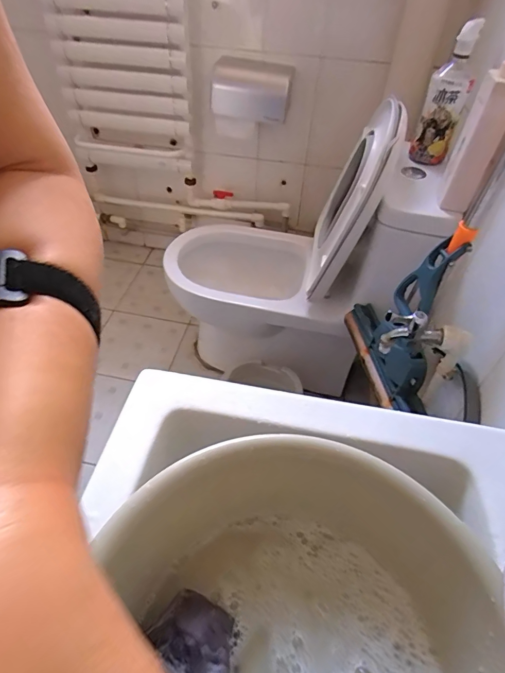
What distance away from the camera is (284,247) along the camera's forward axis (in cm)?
134.0

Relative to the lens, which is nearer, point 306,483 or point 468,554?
point 468,554

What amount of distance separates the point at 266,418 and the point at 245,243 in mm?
988

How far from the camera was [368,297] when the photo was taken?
101.3cm

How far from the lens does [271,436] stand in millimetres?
380

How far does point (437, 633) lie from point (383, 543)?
77 millimetres

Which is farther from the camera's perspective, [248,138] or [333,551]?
[248,138]

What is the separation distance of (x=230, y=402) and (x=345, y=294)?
2.339 ft

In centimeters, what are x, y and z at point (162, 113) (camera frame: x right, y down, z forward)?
(-30.7, -76.4, 140.5)

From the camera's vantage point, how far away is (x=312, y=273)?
1.045 metres

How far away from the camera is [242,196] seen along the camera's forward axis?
1.645m

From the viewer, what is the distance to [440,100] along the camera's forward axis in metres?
0.895

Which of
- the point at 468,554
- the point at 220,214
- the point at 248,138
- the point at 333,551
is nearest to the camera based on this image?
the point at 468,554

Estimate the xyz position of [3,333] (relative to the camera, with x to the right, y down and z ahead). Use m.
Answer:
(-0.093, -0.001, 0.153)

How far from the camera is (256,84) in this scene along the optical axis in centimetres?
131.8

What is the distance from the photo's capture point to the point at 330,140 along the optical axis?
4.700ft

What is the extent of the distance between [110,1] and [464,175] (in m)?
1.116

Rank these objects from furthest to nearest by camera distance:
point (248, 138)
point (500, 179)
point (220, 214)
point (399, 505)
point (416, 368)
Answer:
point (220, 214) > point (248, 138) > point (416, 368) > point (500, 179) > point (399, 505)

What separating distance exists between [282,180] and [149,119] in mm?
525

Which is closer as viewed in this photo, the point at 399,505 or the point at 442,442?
the point at 399,505

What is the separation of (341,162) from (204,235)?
0.552 metres

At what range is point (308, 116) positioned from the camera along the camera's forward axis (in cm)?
146.6

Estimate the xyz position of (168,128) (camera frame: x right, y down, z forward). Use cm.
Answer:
(-29.7, -73.2, 144.3)
